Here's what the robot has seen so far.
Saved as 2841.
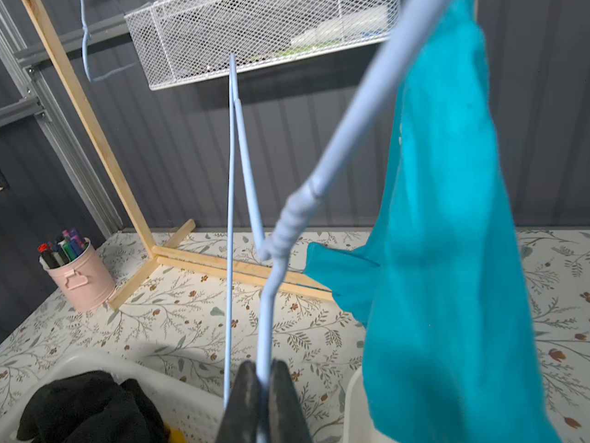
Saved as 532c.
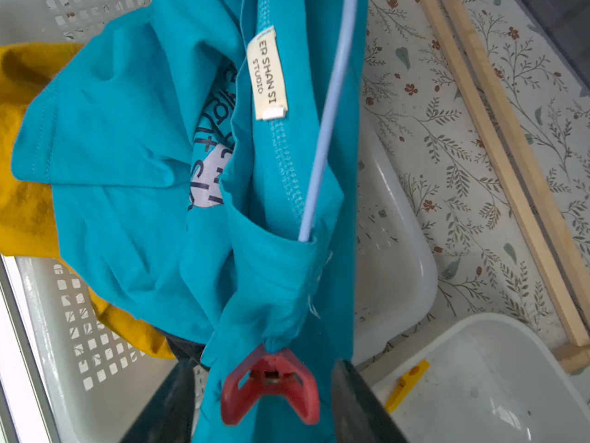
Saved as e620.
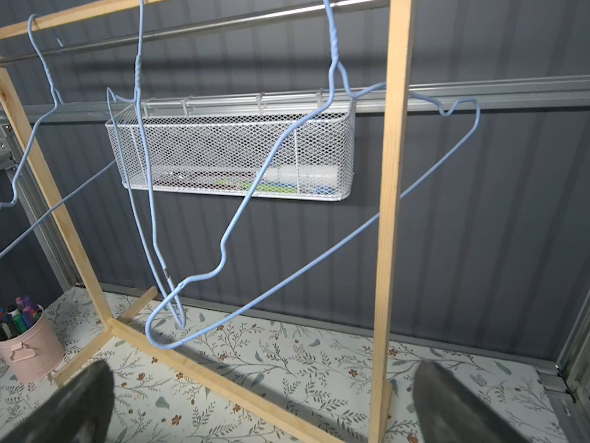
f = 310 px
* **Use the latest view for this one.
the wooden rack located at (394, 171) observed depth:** 23.3 centimetres
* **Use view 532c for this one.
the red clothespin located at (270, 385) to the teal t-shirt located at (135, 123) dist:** 13.4 centimetres
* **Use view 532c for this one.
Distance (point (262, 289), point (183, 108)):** 9.6 centimetres
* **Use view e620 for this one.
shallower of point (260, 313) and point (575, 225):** Point (575, 225)
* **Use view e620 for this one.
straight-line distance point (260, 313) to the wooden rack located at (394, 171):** 58.4 centimetres
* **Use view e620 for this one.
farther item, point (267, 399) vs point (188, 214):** Point (188, 214)
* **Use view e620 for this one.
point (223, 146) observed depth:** 45.7 centimetres
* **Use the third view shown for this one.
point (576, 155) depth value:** 46.3 centimetres
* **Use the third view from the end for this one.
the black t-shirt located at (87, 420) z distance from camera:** 27.8 centimetres
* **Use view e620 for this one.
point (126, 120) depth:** 53.9 centimetres
